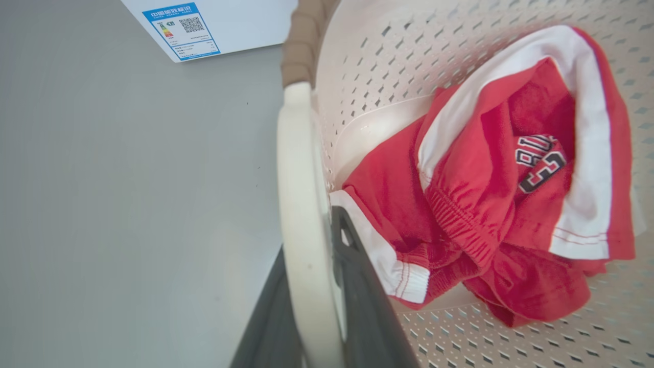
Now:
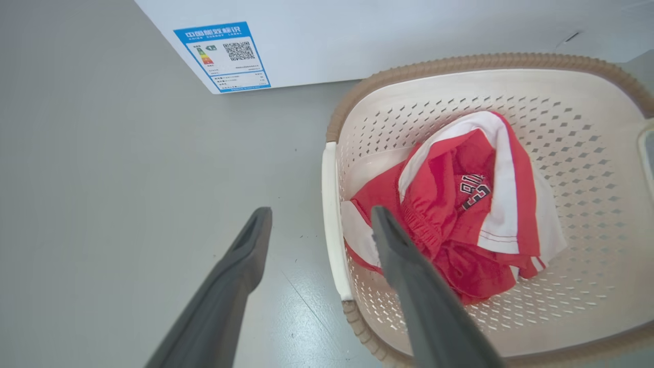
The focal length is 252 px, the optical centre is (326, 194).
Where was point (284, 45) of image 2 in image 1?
out of view
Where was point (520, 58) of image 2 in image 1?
out of view
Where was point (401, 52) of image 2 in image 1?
out of view
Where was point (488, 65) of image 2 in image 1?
out of view
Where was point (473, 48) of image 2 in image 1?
out of view
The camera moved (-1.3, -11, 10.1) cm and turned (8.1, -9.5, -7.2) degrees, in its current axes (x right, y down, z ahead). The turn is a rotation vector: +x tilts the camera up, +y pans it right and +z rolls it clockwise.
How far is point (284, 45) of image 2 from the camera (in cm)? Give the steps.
In image 1: out of view, so can't triangulate
Depth by eye ≈ 28.6 cm
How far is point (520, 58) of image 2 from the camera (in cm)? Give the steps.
In image 1: out of view, so can't triangulate
Depth by eye ≈ 19.3 cm
